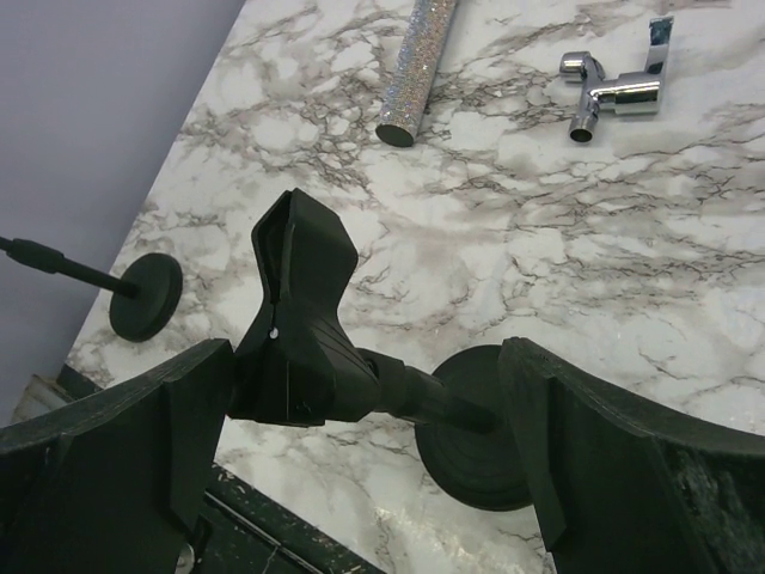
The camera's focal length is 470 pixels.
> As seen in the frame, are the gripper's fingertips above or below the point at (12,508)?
above
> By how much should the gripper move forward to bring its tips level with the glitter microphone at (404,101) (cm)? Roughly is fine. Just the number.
33
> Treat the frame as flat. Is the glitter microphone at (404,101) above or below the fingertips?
above
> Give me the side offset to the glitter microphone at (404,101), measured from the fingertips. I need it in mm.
right: 26
